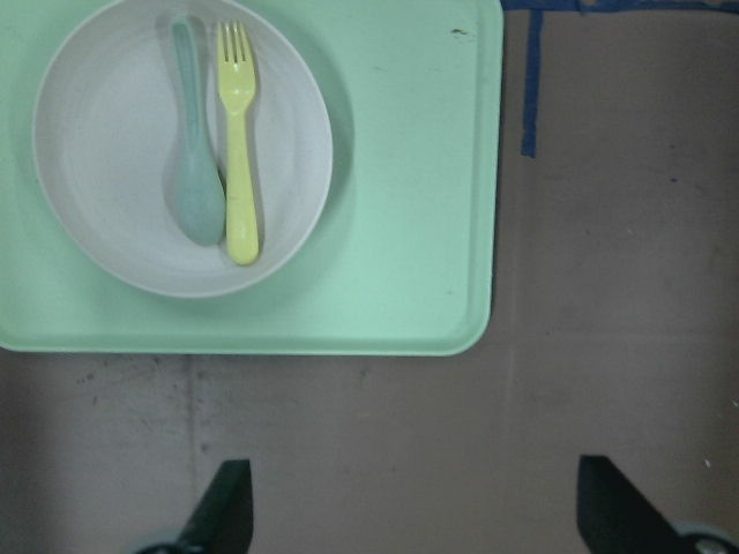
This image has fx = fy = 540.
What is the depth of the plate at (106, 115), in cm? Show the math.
True size ≈ 19.9 cm
Edges: (34, 148), (331, 148)
Size in the image = 331 − 34 = 297 px
Depth = focal length × true size ÷ size in the image = 540 × 19.9 ÷ 297 = 36.2 cm
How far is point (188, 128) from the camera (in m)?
0.38
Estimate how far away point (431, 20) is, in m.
0.37
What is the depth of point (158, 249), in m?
0.39
